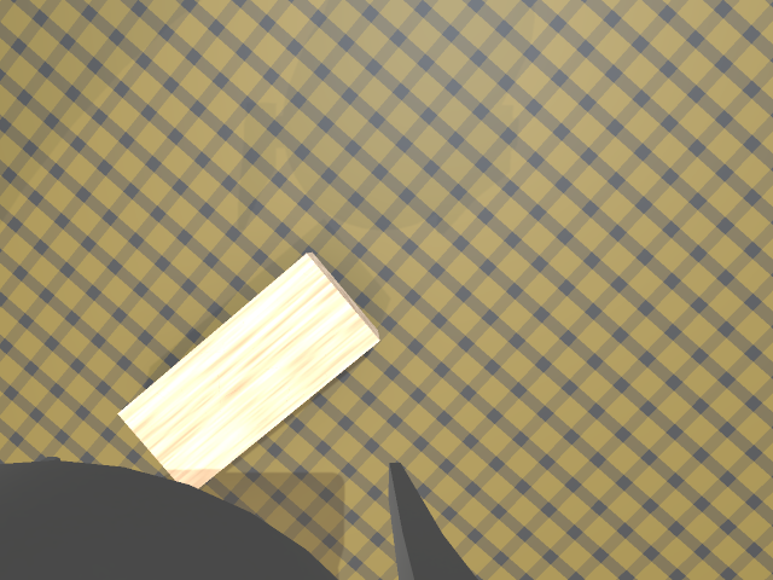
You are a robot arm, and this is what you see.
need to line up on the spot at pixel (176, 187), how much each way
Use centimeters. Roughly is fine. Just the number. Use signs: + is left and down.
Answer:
(+4, -7)
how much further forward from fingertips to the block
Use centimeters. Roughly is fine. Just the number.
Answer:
9
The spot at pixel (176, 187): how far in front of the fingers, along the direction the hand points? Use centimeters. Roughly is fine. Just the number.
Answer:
12
